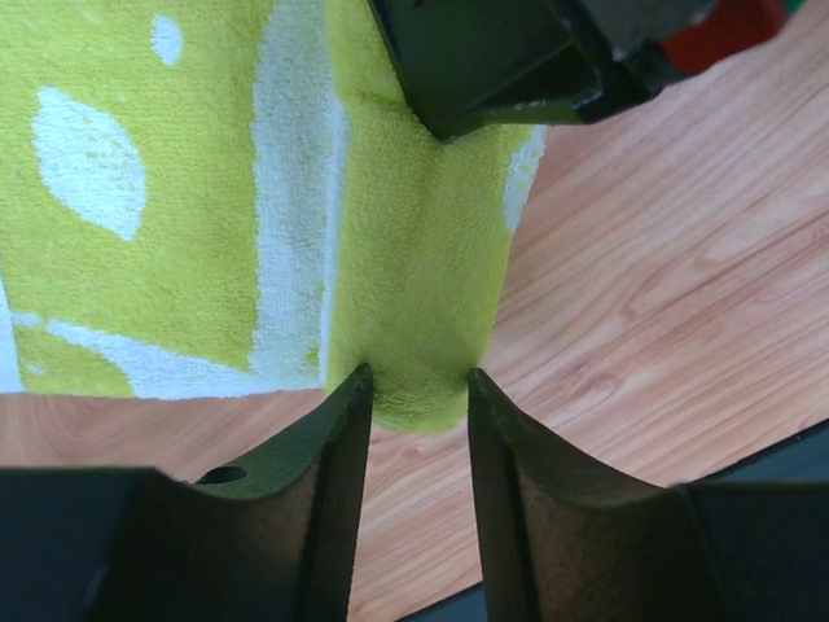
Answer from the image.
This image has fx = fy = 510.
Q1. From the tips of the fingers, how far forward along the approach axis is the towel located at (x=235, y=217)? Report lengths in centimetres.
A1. 2.8

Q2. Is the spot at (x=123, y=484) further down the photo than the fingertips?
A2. yes

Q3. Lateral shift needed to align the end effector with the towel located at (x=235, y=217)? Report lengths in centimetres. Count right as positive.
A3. -5.1

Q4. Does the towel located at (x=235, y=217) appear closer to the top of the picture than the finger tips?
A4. yes

